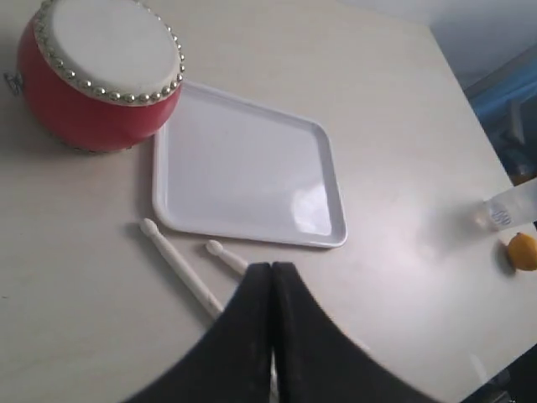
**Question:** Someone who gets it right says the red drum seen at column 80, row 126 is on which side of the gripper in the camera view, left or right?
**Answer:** left

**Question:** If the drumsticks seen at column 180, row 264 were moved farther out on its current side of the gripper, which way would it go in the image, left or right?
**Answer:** left

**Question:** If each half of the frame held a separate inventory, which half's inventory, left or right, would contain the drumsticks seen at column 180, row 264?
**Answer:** left

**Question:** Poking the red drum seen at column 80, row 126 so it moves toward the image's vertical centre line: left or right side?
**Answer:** left

